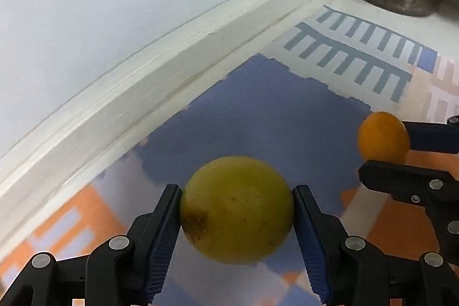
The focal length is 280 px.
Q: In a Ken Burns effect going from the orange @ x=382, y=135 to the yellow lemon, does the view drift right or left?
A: Left.
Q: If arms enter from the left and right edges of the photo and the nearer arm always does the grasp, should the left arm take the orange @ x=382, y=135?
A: No.
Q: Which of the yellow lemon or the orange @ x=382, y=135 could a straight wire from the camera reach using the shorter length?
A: The yellow lemon.
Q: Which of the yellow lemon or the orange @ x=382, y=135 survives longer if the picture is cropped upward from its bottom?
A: The orange.
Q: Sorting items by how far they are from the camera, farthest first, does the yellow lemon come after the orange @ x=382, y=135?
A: Yes.
